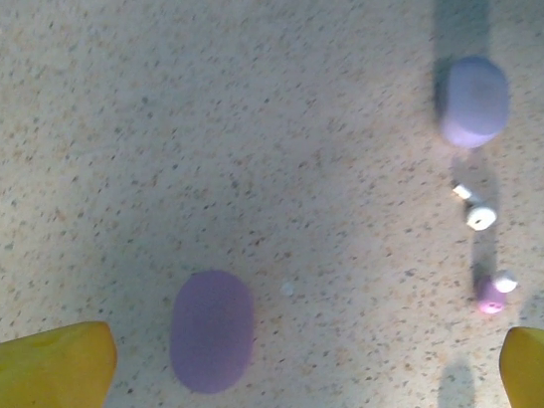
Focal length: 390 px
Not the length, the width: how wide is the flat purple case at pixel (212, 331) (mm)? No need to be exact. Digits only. 40
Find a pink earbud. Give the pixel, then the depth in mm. (491, 296), 214 mm
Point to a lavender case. (473, 101)
